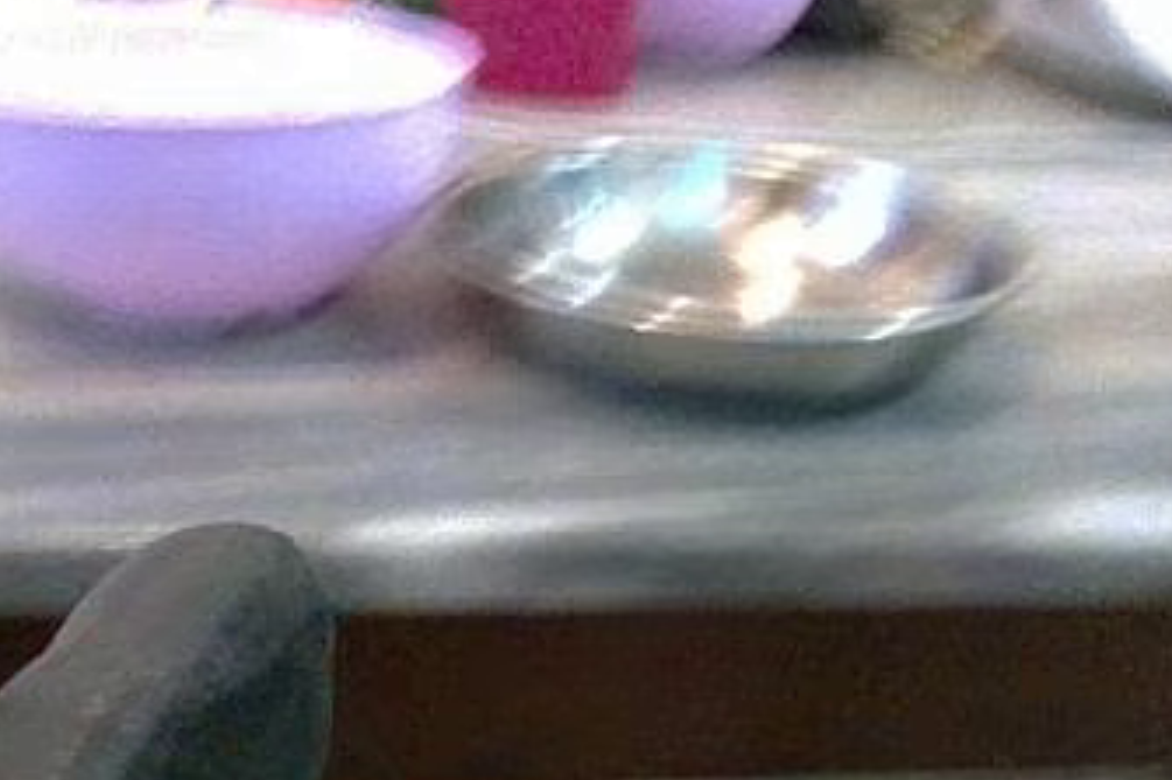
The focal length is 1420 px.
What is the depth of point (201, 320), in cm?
34.7
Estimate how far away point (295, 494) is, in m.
0.299
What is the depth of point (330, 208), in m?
0.340
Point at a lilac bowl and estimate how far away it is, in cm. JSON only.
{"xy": [176, 162], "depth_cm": 30.7}
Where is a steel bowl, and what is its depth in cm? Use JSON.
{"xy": [680, 267], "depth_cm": 41.2}
